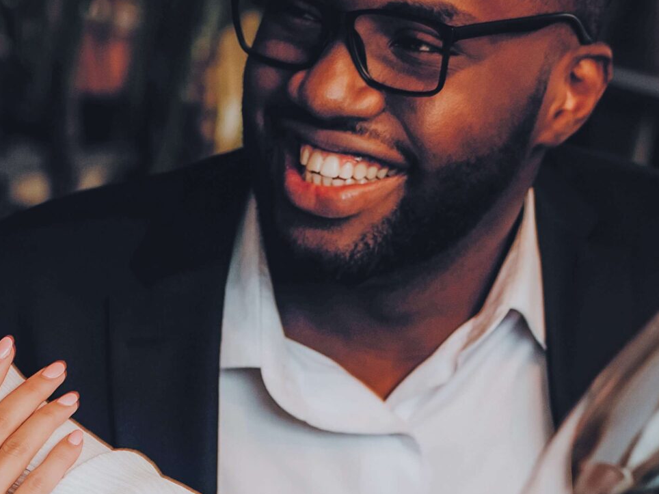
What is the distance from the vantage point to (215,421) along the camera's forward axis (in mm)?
1735

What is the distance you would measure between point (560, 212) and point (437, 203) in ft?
0.80

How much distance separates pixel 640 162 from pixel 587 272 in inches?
21.0

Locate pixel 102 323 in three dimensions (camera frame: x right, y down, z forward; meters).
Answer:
(-0.24, 0.08, 1.78)

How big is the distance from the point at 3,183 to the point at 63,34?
20.2 inches

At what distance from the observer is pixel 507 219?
1950 millimetres

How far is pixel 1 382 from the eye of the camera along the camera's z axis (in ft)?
4.50

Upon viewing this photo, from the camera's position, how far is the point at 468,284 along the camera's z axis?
1930 millimetres

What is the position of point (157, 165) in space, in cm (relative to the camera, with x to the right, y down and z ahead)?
(-32, -15, 312)

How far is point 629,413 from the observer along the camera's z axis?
0.90 meters

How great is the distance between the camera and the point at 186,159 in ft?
10.4

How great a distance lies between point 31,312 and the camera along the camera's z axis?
1.77m

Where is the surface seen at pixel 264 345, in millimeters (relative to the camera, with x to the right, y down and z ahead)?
(-72, 110, 1822)

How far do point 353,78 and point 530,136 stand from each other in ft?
0.88

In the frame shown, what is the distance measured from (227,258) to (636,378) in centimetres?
96

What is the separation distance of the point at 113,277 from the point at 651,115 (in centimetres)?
126

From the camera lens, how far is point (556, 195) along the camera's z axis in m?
2.01

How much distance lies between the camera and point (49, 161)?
312 centimetres
